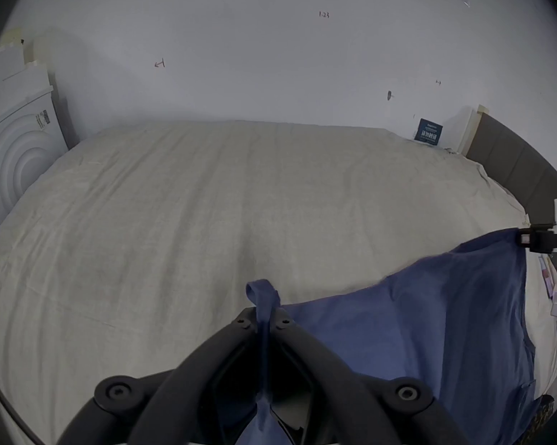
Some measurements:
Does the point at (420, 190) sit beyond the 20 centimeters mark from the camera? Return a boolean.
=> True
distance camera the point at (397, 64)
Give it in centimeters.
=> That's 59.8 centimeters.
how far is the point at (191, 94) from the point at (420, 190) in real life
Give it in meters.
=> ~0.884 meters
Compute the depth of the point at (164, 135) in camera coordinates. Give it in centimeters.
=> I'd say 58.4 centimeters.
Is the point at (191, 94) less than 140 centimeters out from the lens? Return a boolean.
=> True
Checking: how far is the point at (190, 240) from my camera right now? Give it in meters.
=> The point at (190, 240) sits about 0.287 meters away.
